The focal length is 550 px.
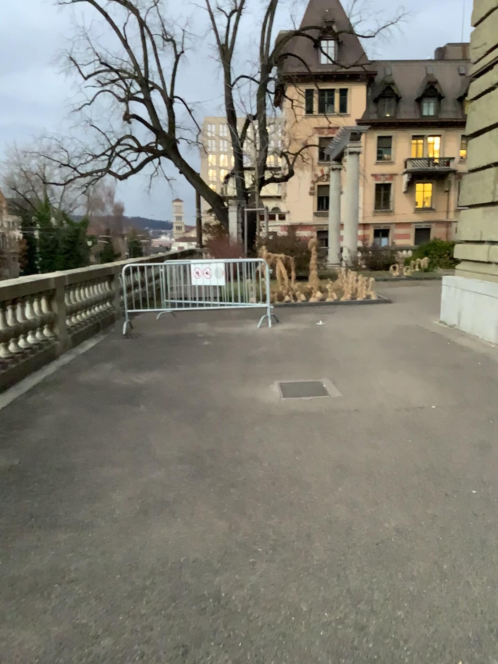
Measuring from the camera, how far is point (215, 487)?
10.9 ft

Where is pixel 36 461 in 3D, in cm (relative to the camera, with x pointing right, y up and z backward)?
(-148, -96, -385)

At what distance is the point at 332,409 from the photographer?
186 inches

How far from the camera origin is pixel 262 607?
2.22 m

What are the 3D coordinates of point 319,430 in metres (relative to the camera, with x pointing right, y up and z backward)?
(0.55, -0.82, -4.24)

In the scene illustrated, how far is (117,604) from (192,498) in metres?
0.96

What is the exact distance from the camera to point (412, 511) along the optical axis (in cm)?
292

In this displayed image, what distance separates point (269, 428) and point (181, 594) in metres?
2.11

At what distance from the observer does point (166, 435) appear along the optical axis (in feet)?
14.0

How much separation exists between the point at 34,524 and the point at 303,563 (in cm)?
149

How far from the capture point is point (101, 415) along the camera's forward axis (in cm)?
484

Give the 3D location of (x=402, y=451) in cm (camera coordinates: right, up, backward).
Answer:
(105, -86, -374)

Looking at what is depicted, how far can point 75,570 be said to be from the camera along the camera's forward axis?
2.53 meters

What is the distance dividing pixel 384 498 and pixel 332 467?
519 mm

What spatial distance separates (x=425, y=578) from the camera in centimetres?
235

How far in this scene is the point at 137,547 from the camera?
2.70m
